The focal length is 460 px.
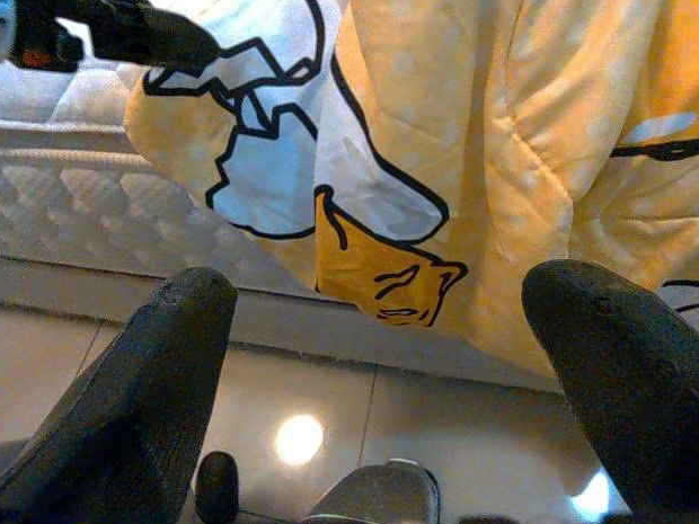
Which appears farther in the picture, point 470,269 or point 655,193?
point 470,269

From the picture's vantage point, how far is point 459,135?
0.253 m

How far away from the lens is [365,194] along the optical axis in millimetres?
288

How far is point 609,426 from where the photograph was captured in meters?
0.077

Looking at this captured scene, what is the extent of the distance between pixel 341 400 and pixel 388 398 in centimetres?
7.5

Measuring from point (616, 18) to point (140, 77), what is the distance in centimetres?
30.5

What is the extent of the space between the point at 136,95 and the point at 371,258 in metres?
0.195

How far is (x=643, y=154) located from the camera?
0.258m

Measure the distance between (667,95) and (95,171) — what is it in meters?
0.432

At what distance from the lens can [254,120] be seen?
1.023 feet

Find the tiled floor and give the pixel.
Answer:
[325, 385]

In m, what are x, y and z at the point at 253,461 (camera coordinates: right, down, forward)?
(-0.148, 0.306, 0.708)

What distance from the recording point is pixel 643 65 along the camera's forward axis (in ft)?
0.794

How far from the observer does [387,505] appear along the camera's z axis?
0.255 metres

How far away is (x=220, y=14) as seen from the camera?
290 millimetres

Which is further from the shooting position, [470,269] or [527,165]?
[470,269]

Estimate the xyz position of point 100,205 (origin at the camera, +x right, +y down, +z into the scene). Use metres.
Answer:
(-0.247, -0.056, 0.453)

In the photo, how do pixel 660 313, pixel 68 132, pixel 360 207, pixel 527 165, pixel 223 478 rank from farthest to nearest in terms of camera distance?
pixel 223 478
pixel 68 132
pixel 360 207
pixel 527 165
pixel 660 313
